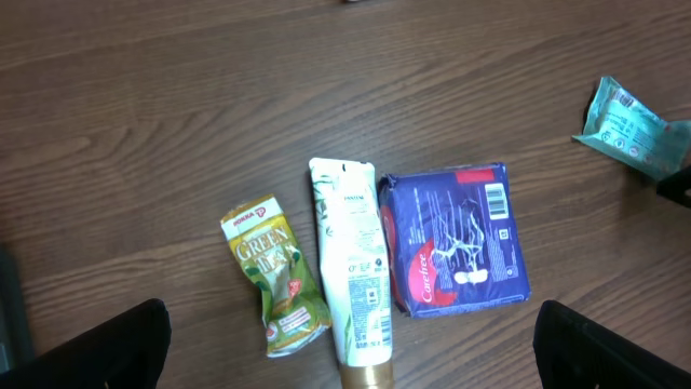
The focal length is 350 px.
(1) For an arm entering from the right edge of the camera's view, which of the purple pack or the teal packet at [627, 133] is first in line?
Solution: the teal packet
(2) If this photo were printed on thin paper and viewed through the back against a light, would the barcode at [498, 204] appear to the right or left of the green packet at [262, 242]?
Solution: left
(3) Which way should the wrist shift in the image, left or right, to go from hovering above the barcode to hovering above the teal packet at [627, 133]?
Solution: right
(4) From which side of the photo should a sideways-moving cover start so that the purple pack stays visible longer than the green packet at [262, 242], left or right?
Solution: left
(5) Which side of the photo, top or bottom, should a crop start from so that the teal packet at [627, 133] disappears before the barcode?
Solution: top
